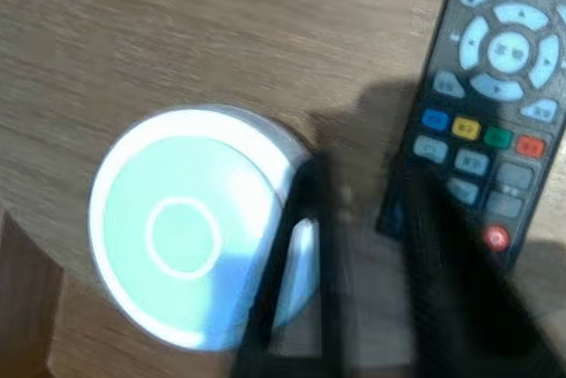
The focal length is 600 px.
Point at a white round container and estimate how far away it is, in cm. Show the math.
Position in the image: (199, 168)
Opposite edges: (141, 327), (224, 107)
Apparent span = √((224 - 141)² + (327 - 107)²) = 235 px
Physical span ≈ 8.0 cm
Distance from the camera = focal length · physical span / apparent span = 600 · 8.0 / 235 = 20.4 cm
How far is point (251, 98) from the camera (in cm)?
23.4
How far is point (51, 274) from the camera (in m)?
0.378
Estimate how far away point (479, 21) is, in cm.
19.6
